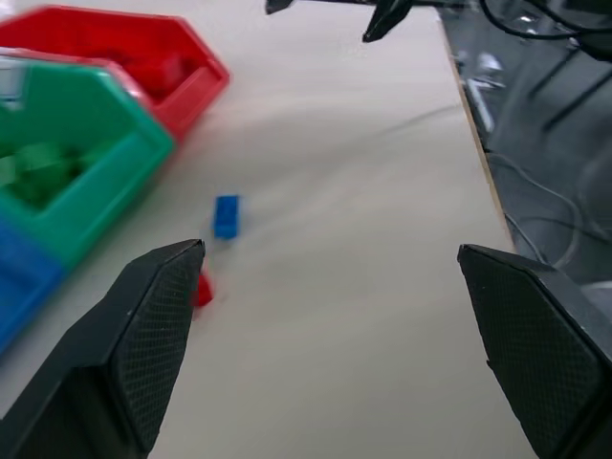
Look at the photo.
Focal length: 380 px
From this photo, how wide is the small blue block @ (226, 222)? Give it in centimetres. About 1.5 centimetres.
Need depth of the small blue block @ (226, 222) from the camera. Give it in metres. 0.238 metres, roughly.
